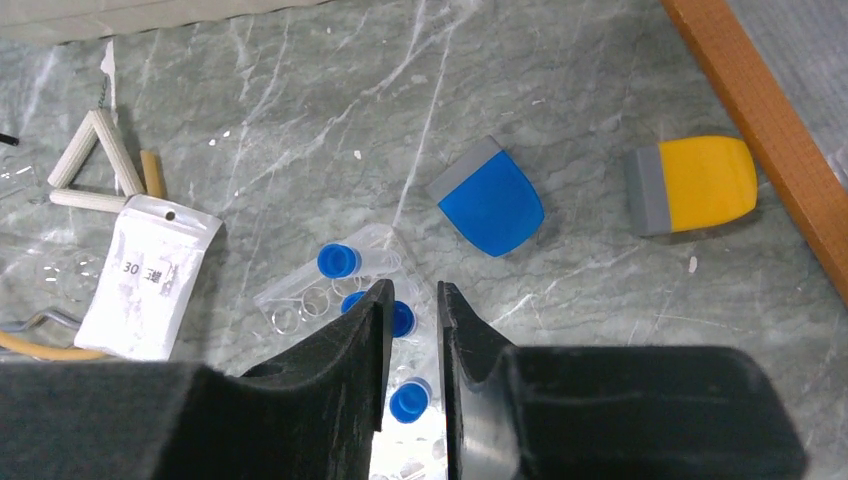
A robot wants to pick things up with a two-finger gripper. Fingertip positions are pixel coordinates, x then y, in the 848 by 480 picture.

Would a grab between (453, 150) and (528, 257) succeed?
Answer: Yes

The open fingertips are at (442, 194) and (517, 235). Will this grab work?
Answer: No

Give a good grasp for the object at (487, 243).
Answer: [[442, 241], [539, 163]]

